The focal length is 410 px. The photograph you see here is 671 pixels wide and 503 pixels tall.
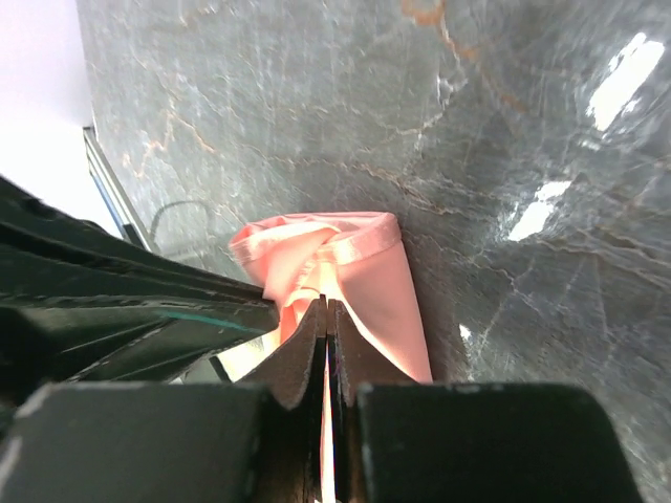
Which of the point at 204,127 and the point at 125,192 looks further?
the point at 125,192

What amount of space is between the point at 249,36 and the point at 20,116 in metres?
0.537

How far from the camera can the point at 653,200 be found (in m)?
0.083

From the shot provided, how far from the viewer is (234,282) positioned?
14.6cm

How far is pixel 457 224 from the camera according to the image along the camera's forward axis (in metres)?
0.123

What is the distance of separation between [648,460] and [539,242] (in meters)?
0.057

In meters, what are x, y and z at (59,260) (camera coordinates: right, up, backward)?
(-0.078, -0.002, -0.115)

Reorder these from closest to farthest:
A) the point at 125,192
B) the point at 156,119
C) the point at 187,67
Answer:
the point at 187,67 < the point at 156,119 < the point at 125,192

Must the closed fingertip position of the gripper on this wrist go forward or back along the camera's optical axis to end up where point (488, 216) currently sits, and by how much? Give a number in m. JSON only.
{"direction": "back", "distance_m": 0.035}

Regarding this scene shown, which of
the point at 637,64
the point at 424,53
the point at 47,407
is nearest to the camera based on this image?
the point at 47,407

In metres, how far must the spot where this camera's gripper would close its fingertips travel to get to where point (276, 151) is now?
0.085

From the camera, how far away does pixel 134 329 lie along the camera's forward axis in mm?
130

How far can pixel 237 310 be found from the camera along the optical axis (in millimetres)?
140

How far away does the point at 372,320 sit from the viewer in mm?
138

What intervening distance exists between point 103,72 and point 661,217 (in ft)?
1.617

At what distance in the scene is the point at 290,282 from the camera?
0.488 feet

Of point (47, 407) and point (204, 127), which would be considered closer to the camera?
point (47, 407)

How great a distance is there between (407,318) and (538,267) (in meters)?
0.049

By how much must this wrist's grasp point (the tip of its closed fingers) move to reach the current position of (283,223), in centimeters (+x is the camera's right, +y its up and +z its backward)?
(-1.6, 3.1, -0.1)

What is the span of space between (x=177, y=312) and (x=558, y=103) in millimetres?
120

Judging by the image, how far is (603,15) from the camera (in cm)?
8.2

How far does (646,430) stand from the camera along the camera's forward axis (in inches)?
3.75

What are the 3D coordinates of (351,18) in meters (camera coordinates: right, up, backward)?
(0.006, 0.078, -0.135)

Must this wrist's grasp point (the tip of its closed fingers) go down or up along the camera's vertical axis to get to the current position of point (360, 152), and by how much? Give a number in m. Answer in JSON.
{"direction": "up", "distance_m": 0.057}

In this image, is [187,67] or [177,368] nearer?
[177,368]

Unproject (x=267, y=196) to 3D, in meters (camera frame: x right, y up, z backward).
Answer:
(-0.034, 0.029, -0.210)

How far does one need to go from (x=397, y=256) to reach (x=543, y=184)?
5.3 centimetres
